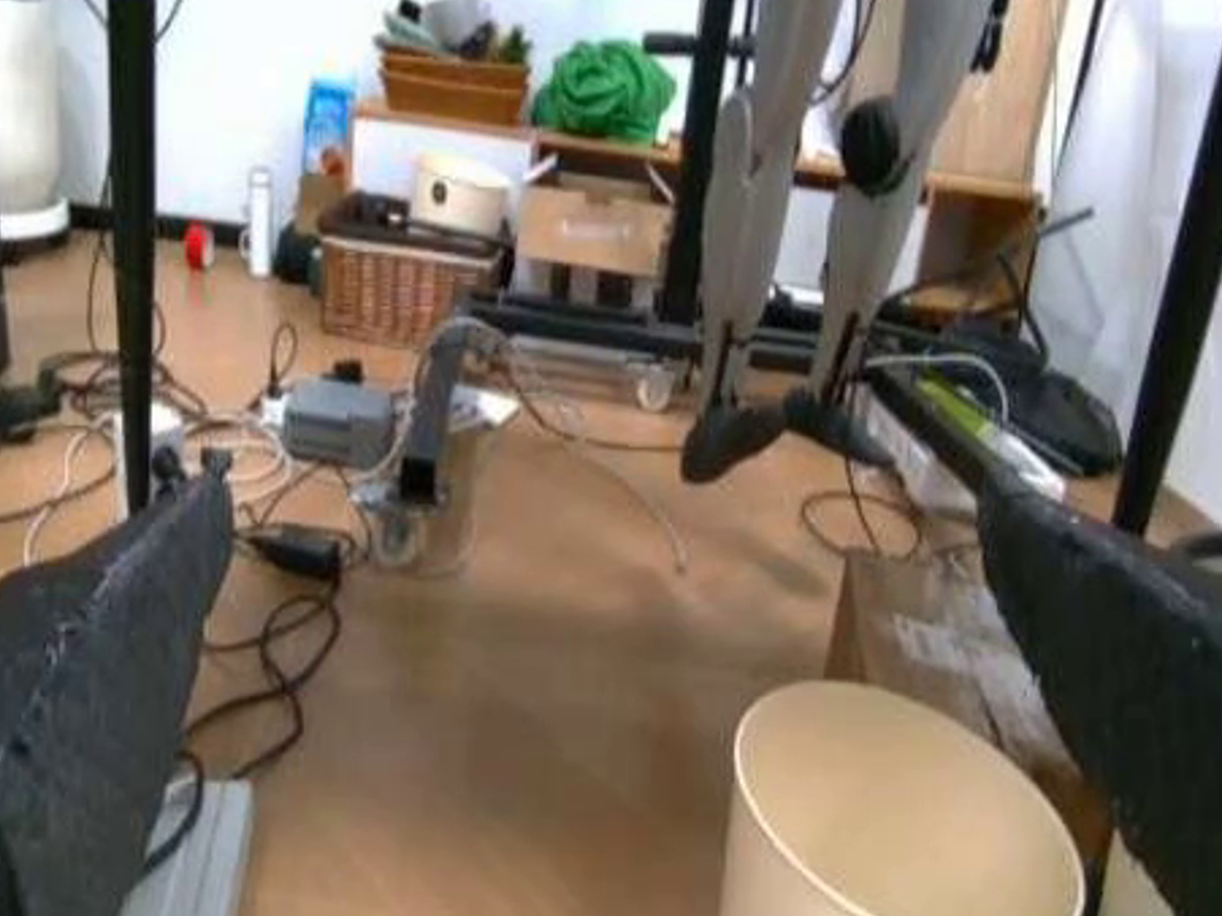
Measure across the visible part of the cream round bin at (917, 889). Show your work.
Physical span ~ 22.2 cm
Opposite edges: (728, 870), (1079, 906)
Span in pixels = sqrt((1079 - 728)**2 + (906 - 870)**2) = 353 px
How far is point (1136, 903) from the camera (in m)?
0.499
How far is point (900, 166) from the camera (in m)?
1.204
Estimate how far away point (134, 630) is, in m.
0.091
